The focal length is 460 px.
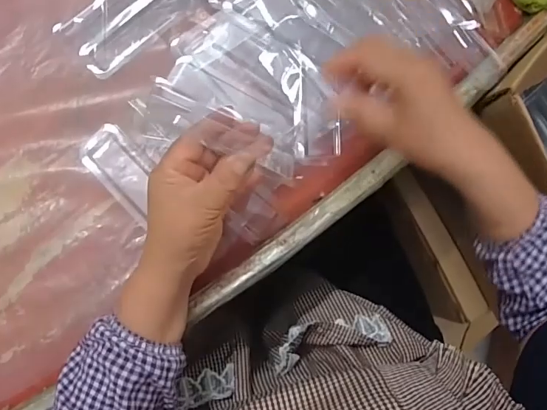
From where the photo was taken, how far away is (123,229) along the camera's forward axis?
404 mm

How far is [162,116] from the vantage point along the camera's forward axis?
407mm

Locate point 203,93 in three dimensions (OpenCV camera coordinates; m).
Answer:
(-0.063, -0.103, 0.407)

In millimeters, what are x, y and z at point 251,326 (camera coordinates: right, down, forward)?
(-23, 146, 535)

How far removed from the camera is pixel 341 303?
0.491 meters

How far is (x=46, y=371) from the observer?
379 mm

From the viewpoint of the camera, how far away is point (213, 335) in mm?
513

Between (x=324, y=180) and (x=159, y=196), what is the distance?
0.159 m

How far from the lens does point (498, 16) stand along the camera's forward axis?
461mm

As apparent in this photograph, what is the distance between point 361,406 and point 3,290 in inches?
13.65

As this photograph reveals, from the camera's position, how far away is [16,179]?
40.1cm

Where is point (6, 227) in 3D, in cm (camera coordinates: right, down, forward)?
(-26.3, 2.6, 39.4)

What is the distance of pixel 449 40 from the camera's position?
41.9cm

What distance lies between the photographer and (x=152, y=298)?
0.324m
